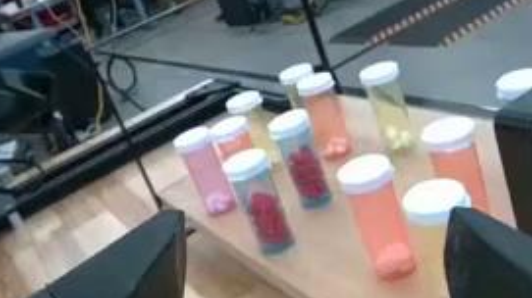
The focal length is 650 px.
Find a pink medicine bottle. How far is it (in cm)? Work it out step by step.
Pixel: (366, 175)
Endpoints: (360, 158), (400, 277)
Apparent size = sqrt((400 - 360)^2 + (277 - 158)^2) = 126 px
Physical size: about 6.0 cm
Distance from the camera = focal length * physical size / apparent size = 650 * 6.0 / 126 = 31.0 cm
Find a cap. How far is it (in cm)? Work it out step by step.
Pixel: (436, 195)
Endpoints: (403, 201), (470, 201)
Apparent size = 470 - 403 = 67 px
Physical size: about 2.5 cm
Distance from the camera = focal length * physical size / apparent size = 650 * 2.5 / 67 = 24.3 cm
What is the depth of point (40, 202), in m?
0.606
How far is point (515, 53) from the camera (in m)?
2.034
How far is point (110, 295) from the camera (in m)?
0.076
